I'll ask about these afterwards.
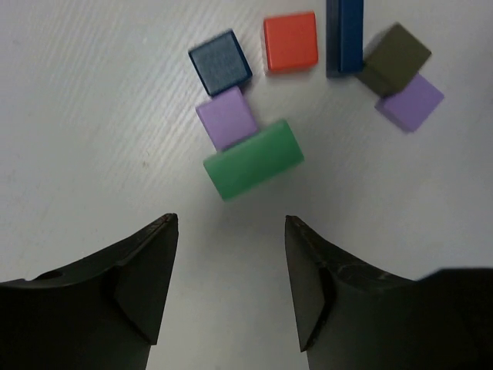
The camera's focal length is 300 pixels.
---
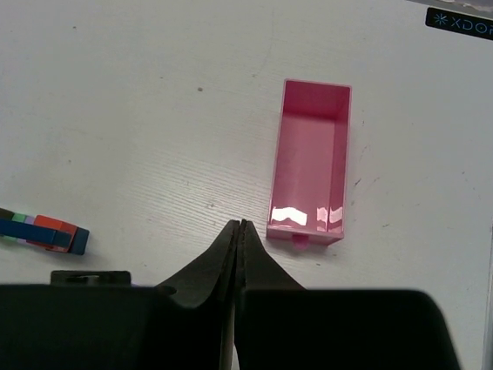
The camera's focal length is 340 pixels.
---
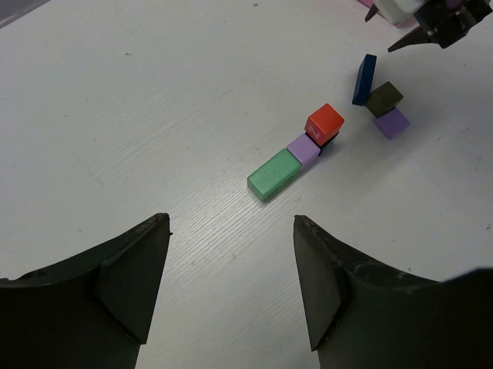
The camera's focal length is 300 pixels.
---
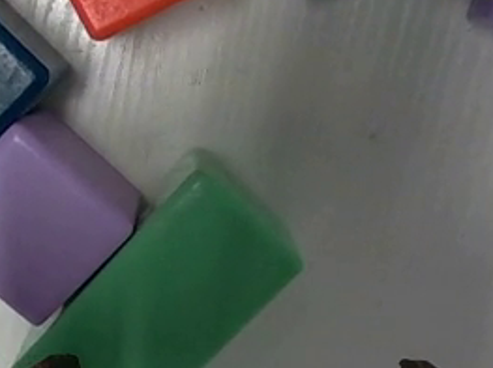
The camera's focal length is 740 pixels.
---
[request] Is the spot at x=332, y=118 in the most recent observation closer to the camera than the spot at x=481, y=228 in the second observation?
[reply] Yes.
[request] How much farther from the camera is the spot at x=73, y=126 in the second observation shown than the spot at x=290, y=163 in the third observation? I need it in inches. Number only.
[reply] 4
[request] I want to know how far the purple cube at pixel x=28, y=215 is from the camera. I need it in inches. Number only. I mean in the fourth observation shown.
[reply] 6
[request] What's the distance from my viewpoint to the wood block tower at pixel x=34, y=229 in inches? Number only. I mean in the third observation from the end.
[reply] 12
